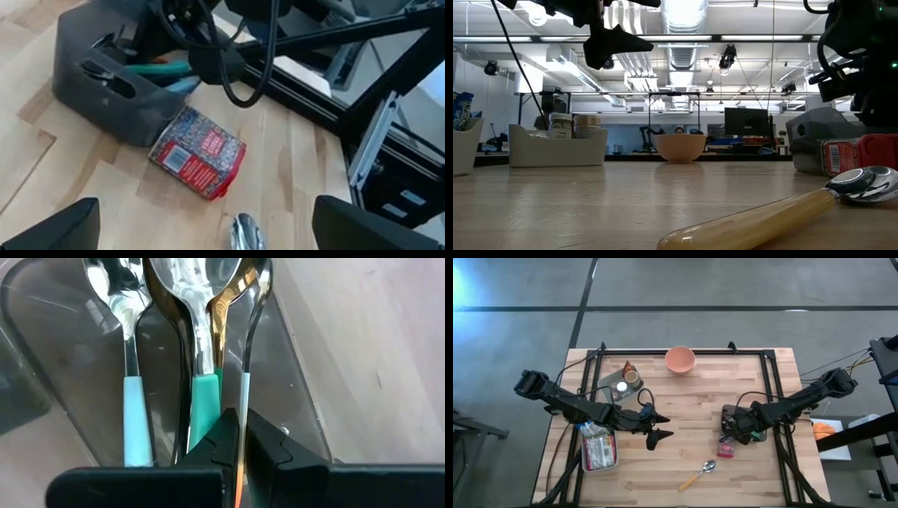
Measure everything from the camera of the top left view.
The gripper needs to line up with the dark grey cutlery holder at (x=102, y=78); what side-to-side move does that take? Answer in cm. left 7.5
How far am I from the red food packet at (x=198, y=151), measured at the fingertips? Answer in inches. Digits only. 10.1
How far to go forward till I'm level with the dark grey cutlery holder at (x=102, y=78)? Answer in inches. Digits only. 9.7
